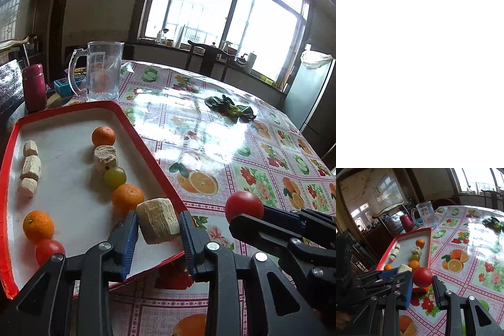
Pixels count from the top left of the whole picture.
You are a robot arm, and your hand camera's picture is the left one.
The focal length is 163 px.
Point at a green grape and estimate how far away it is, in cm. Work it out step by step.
Position in the image: (114, 176)
Opposite edges: (105, 183), (124, 170)
Size in the image = sqrt((124 - 105)**2 + (183 - 170)**2) = 23 px
Physical size ~ 2.7 cm
Distance from the camera = focal length * physical size / size in the image = 163 * 2.7 / 23 = 19.1 cm
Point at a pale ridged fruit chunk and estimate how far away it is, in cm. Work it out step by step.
Position in the image: (157, 224)
Opposite edges: (151, 199), (164, 242)
Size in the image = sqrt((164 - 151)**2 + (242 - 199)**2) = 45 px
Physical size ~ 3.1 cm
Distance from the camera = focal length * physical size / size in the image = 163 * 3.1 / 45 = 11.2 cm
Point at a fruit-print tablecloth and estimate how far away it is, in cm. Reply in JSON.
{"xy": [258, 164], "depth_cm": 30.7}
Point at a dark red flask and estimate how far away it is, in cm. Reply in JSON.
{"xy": [33, 87], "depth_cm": 29.4}
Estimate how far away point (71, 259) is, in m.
0.069
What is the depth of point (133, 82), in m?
0.430
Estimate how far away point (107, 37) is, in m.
1.170
